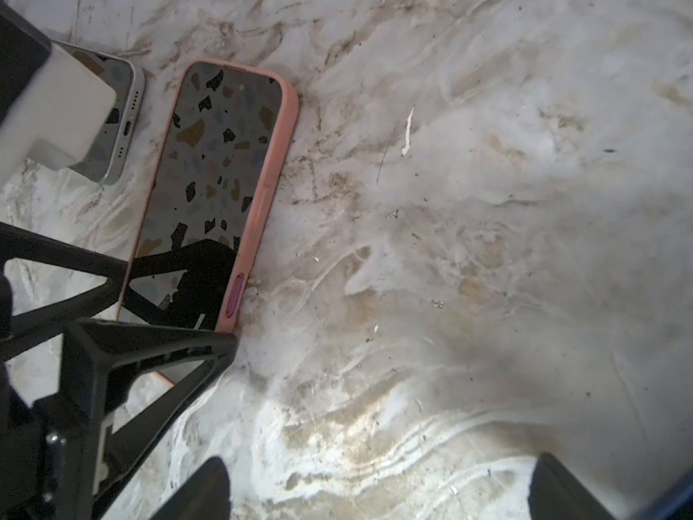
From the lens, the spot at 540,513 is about 9 centimeters away.
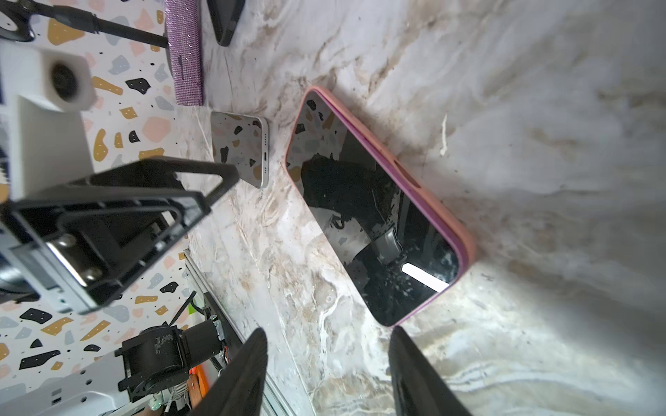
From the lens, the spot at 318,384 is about 23 centimeters away.
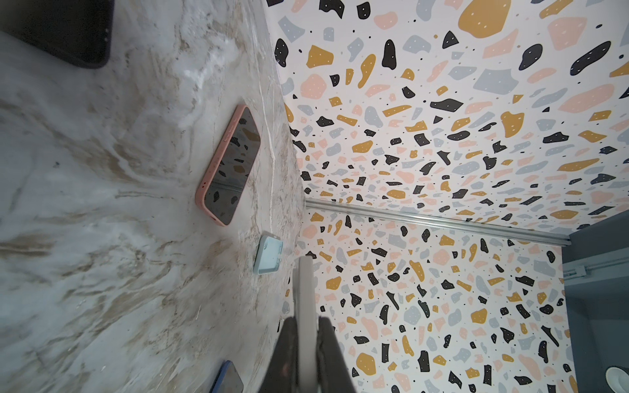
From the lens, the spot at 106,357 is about 17 centimeters away.
